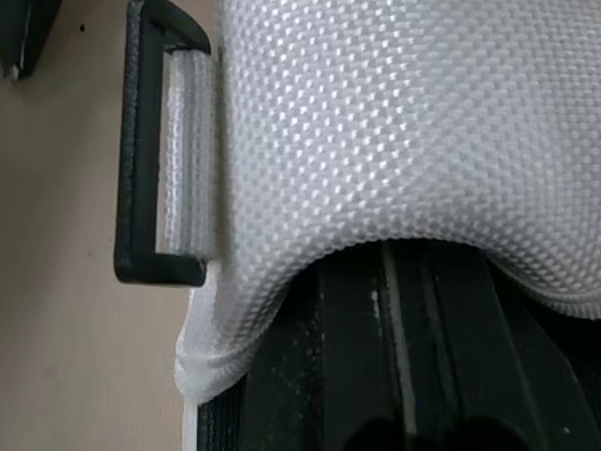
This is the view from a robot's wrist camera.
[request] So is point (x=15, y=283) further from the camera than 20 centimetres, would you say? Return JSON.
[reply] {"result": false}
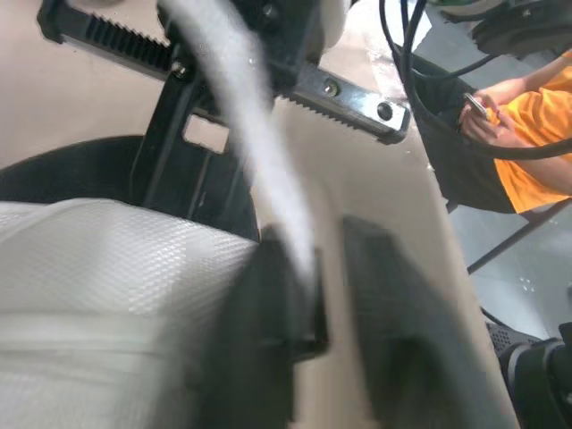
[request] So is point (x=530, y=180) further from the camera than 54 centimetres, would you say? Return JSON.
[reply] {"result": true}
